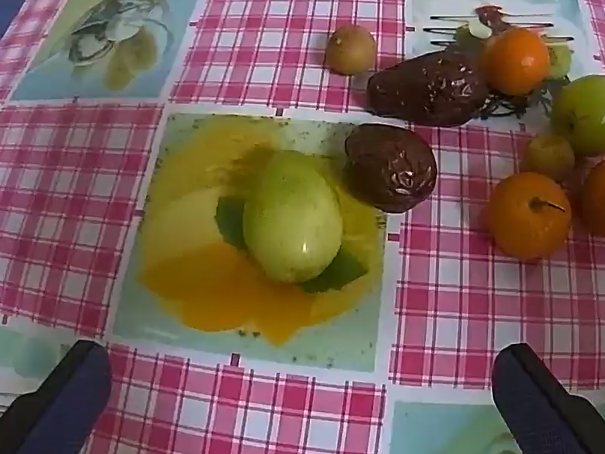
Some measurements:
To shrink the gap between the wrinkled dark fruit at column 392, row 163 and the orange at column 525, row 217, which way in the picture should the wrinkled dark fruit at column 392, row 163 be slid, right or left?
right
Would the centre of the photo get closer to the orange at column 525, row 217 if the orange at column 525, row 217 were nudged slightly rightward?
no
